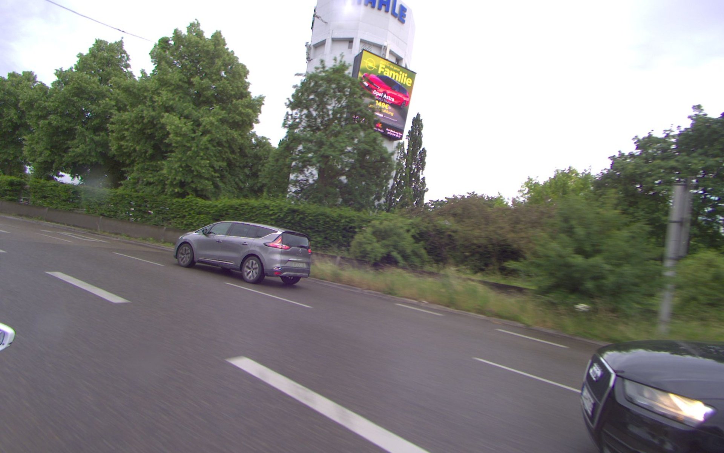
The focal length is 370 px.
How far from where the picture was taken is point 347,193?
21.5 meters

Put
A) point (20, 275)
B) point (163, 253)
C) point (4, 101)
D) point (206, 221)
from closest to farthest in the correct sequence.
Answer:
point (20, 275)
point (163, 253)
point (206, 221)
point (4, 101)

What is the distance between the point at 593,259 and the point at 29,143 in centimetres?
3354

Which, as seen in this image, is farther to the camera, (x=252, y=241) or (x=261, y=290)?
(x=252, y=241)

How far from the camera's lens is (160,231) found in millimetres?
19268

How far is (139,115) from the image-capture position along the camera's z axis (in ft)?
67.1

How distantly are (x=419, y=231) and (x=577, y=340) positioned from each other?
943 centimetres

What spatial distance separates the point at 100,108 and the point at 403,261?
883 inches

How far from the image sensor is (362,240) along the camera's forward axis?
1471cm

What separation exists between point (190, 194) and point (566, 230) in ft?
59.9

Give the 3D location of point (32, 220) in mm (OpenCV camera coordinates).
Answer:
(-20377, -947, 22939)

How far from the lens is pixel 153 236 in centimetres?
1943

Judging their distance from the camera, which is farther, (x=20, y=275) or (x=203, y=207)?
(x=203, y=207)

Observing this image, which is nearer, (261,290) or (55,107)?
(261,290)

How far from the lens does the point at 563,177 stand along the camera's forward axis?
3864 cm

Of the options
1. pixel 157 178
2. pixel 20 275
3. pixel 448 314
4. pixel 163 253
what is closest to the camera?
pixel 20 275

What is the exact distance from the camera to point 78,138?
2475 centimetres

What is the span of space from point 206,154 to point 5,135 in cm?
2235

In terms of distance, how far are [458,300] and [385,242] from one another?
16.5 feet

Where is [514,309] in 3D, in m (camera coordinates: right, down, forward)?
(4.35, 2.02, 10.73)

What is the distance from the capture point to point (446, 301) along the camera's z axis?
11.2 m

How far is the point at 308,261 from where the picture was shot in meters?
10.5

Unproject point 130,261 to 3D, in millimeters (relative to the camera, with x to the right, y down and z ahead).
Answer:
(-7246, 728, 11554)
